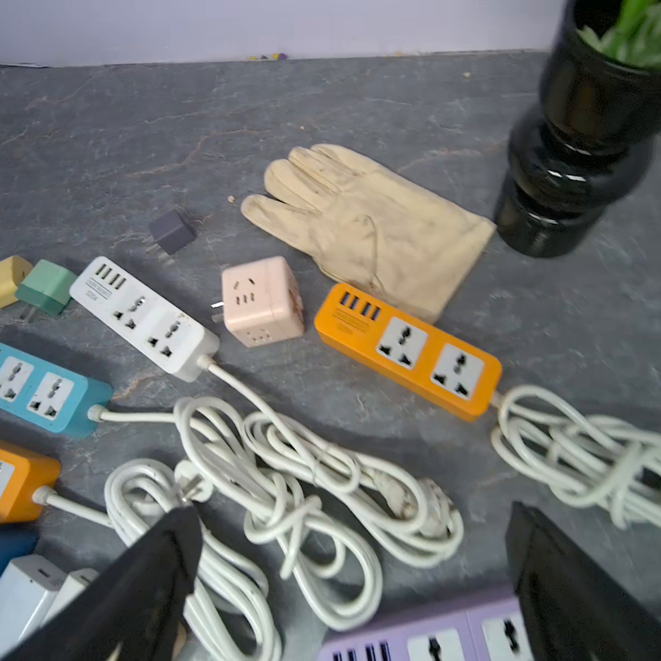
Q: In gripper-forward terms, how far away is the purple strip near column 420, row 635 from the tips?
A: 7.4 cm
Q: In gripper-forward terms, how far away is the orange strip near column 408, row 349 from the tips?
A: 20.7 cm
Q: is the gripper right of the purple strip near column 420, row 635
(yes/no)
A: no
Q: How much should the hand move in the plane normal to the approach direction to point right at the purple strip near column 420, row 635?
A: right by 4.8 cm / down by 19.8 cm
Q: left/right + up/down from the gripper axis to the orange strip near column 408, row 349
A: right by 5.0 cm / down by 6.8 cm
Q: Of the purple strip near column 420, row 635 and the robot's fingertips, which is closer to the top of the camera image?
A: the robot's fingertips
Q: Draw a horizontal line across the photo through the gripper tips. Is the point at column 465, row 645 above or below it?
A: below
